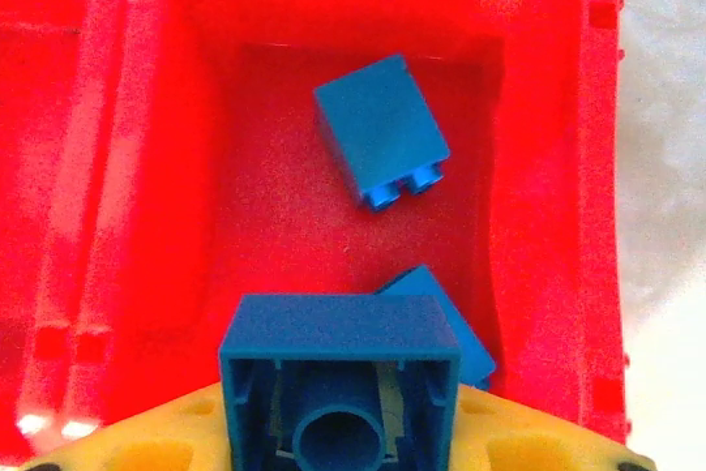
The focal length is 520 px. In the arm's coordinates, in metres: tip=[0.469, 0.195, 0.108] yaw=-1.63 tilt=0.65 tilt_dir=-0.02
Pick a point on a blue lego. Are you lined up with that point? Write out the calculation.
Blue lego: at (339, 399)
Where the gripper would land, going straight down: (325, 410)
Gap right in the image ≈ 0.003 m
Gap up in the image ≈ 0.005 m
Image right, in the arm's axes = (cos(yaw), sin(yaw)) = (cos(-1.63), sin(-1.63)) = (-0.059, -0.998)
Image up, in the arm's axes = (-sin(yaw), cos(yaw)) = (0.998, -0.059)
Move = gap right × image right + gap up × image up = 0.003 × (-0.059, -0.998) + 0.005 × (0.998, -0.059) = (0.005, -0.003) m
Target = tip + move = (0.469, 0.195) + (0.005, -0.003) = (0.474, 0.192) m
Length of the move = √(0.005² + (-0.003)²) = 0.006 m
Lined up (within 0.02 m)? 0.006 < 0.02, so yes
